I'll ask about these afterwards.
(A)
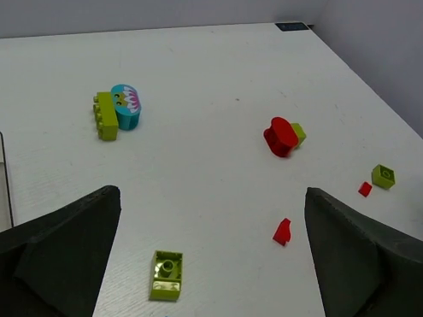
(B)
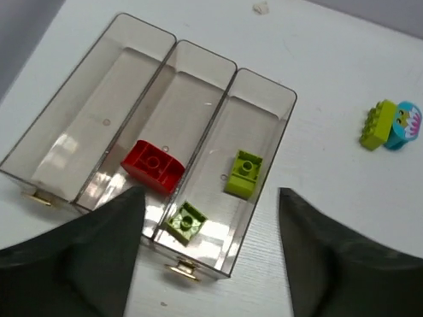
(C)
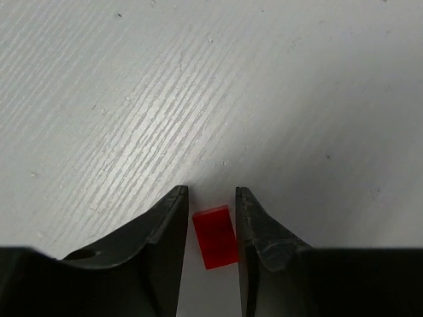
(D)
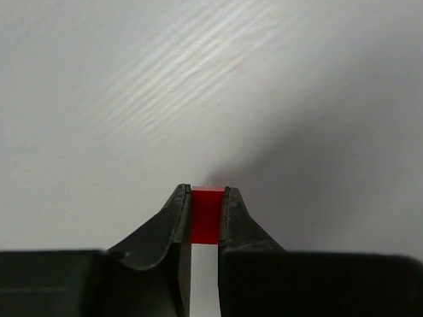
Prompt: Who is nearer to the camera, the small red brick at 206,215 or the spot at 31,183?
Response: small red brick at 206,215

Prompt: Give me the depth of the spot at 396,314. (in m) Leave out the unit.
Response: 0.029

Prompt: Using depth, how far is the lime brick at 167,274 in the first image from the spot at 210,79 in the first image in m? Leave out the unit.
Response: 0.382

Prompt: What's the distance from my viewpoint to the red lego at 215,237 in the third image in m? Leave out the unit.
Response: 0.146

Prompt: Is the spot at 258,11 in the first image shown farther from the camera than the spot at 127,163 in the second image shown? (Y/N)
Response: Y

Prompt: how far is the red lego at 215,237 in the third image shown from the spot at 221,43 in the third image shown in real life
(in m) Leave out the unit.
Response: 0.085

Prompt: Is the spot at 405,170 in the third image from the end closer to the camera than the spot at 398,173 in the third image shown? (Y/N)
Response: N

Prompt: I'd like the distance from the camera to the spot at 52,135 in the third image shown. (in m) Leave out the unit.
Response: 0.152

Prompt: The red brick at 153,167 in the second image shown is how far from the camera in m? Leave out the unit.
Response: 0.364

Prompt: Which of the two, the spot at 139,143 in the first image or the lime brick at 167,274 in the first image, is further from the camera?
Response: spot at 139,143 in the first image

